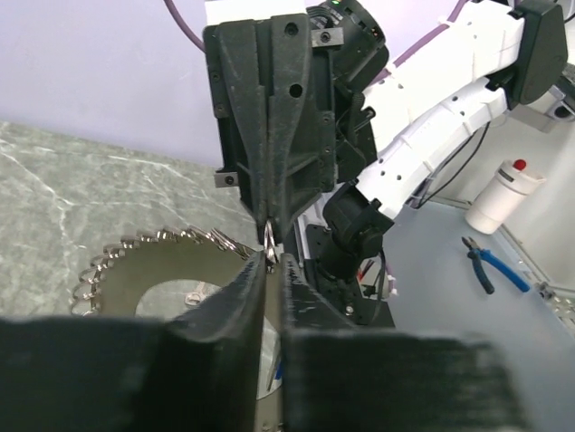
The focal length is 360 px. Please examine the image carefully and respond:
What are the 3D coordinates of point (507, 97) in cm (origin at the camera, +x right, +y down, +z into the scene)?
(25.1, -13.5, 40.2)

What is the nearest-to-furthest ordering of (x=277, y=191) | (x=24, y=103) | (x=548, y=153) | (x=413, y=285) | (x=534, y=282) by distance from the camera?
(x=277, y=191)
(x=413, y=285)
(x=24, y=103)
(x=534, y=282)
(x=548, y=153)

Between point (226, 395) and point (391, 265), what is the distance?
60.0cm

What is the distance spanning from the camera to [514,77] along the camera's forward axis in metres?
0.384

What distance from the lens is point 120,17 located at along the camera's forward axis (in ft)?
1.857

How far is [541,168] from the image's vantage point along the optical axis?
3.153 feet

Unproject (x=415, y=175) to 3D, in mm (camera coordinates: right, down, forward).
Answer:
(159, -51, 442)

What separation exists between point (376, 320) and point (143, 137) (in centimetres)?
54.6

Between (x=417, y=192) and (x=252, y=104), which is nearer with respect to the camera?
(x=252, y=104)

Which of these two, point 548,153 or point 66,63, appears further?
point 548,153

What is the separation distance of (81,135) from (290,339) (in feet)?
2.558

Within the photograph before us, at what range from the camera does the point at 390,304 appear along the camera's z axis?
0.543m

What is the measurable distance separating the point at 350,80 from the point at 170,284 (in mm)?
327

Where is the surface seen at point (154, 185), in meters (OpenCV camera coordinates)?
(-0.224, -0.052, 0.595)

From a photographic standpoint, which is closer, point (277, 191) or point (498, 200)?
point (277, 191)

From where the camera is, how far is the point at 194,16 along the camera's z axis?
0.574 metres

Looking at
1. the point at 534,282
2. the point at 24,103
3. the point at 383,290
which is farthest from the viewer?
the point at 534,282

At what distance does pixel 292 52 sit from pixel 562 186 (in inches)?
44.90

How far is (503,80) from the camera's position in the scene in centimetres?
39.0

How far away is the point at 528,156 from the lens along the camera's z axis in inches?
36.53

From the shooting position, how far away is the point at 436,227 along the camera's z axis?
776 mm

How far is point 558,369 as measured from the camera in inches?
21.71

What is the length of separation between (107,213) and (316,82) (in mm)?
418
